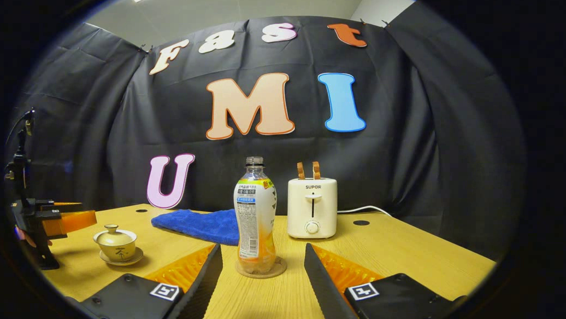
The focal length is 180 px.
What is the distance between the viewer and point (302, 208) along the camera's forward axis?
398mm

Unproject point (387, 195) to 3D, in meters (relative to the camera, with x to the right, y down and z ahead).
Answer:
(0.421, 0.152, 0.599)

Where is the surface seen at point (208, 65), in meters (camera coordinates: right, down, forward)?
(-0.385, -0.598, 0.775)

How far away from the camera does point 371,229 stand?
0.433 meters

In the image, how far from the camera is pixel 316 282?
0.093 meters

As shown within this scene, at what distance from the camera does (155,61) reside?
2.885 ft

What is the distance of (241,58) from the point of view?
0.750 m

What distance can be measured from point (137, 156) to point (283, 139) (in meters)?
0.843

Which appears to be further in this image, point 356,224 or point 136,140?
point 136,140

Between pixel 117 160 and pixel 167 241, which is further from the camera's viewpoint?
pixel 117 160

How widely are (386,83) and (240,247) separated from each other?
2.731ft

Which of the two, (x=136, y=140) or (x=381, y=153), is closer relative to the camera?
(x=381, y=153)

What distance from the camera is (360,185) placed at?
2.039ft

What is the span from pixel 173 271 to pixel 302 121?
2.189 ft

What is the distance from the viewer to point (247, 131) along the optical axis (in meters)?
0.706

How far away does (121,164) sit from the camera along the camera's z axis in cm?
77.7

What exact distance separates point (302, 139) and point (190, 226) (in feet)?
1.688
